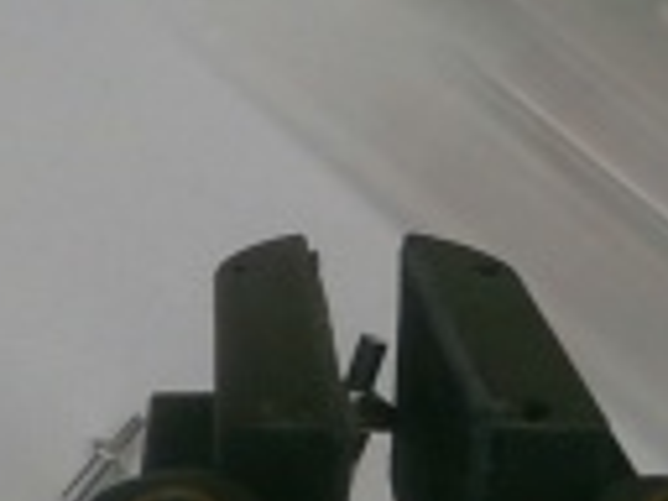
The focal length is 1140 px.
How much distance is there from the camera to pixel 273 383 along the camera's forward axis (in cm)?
8.5

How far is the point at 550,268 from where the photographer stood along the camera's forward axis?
0.737 feet

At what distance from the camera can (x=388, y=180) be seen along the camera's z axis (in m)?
0.234

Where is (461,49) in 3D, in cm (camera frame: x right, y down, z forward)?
(2.7, -4.3, 24.7)

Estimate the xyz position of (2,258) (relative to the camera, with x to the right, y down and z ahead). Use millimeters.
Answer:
(-69, 2, 231)

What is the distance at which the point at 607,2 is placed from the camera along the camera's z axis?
234 millimetres

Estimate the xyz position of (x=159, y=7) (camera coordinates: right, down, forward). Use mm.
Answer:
(-40, -55, 255)

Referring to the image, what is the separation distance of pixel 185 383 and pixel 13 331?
0.123 ft

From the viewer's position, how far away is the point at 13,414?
21.7cm

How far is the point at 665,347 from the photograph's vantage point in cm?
21.7

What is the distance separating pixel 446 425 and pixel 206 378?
0.445ft

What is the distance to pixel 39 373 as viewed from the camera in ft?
0.721

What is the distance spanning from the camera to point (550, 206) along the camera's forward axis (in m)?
0.230

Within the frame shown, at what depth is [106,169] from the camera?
0.239m

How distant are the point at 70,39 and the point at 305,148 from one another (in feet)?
0.199
